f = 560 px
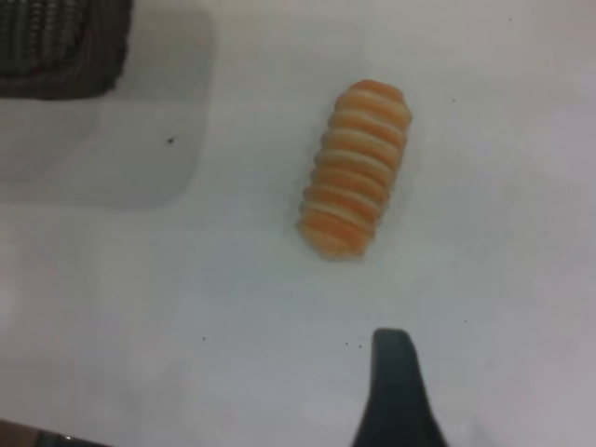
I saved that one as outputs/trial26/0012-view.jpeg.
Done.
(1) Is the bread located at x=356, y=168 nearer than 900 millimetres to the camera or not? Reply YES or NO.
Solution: YES
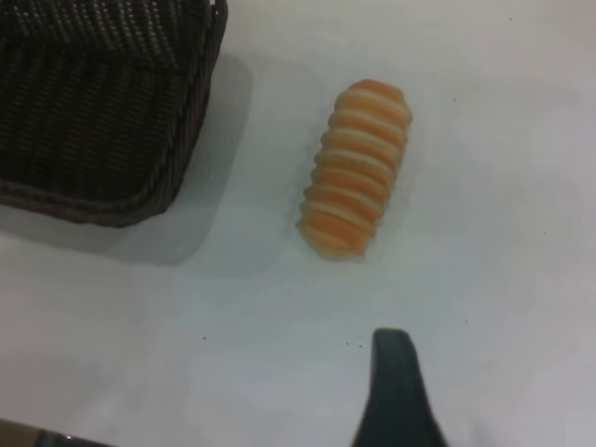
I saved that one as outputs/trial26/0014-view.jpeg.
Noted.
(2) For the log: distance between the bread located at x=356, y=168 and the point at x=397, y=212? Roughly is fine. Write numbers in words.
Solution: fifty-six millimetres
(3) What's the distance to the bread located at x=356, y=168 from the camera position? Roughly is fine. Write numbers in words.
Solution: four hundred eighteen millimetres
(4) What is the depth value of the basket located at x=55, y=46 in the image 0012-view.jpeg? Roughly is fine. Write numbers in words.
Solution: four hundred sixty-nine millimetres
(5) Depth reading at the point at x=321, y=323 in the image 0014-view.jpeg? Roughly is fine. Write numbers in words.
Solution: four hundred twenty-one millimetres
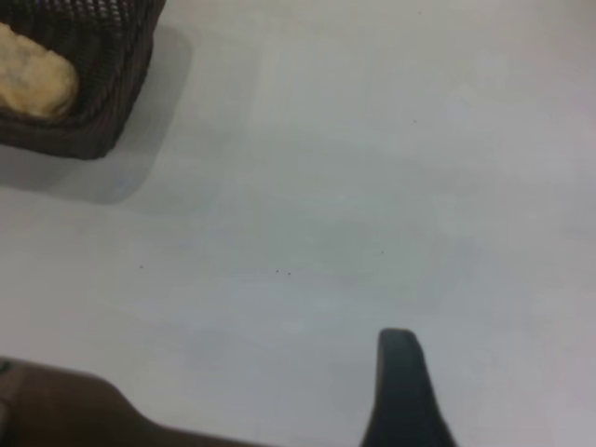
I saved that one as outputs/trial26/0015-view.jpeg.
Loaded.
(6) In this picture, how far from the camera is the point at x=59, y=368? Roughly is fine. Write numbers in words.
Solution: four hundred nine millimetres
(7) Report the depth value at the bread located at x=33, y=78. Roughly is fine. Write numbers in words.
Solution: four hundred fifty-three millimetres
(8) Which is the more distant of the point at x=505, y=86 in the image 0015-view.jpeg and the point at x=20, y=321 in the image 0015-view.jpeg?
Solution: the point at x=505, y=86 in the image 0015-view.jpeg
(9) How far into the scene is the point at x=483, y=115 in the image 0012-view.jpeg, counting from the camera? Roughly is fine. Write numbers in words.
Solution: four hundred seventy millimetres
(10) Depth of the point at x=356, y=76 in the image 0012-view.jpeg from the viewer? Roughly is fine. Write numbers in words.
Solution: four hundred ninety-five millimetres
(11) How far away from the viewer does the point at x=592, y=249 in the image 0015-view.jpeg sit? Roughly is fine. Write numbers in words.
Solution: four hundred seventy millimetres
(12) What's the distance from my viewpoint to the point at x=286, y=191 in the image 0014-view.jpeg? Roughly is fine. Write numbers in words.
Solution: four hundred sixty-two millimetres
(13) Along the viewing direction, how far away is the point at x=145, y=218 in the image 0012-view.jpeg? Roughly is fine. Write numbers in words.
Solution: four hundred sixty-five millimetres
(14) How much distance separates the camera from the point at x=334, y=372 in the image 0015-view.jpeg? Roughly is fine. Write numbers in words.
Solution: four hundred sixteen millimetres
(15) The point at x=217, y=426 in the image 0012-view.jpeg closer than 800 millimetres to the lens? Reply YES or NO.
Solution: YES
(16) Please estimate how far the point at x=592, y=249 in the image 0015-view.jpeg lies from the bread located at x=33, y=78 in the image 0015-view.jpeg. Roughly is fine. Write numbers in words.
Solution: four hundred seventy-two millimetres
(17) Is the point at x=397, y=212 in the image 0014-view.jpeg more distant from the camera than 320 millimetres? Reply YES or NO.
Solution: YES
